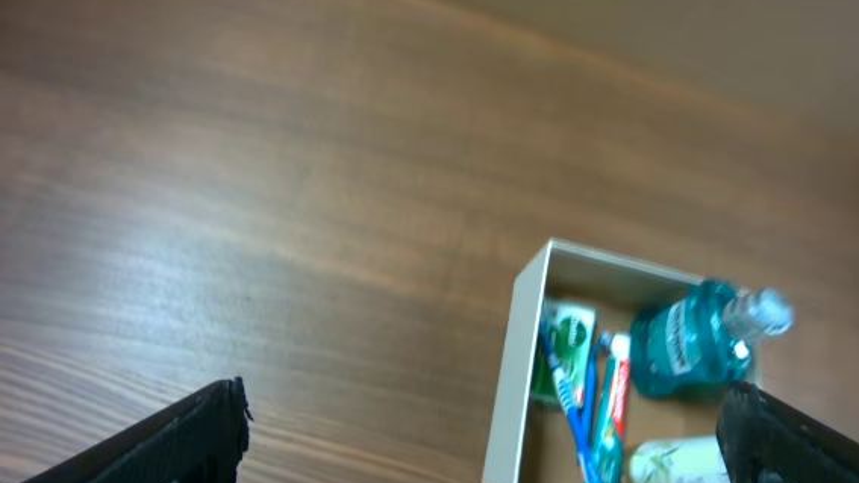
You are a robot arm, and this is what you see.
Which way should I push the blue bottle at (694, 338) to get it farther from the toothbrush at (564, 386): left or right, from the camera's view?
right
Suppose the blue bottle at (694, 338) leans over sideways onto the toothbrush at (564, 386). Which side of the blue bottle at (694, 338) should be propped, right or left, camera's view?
left
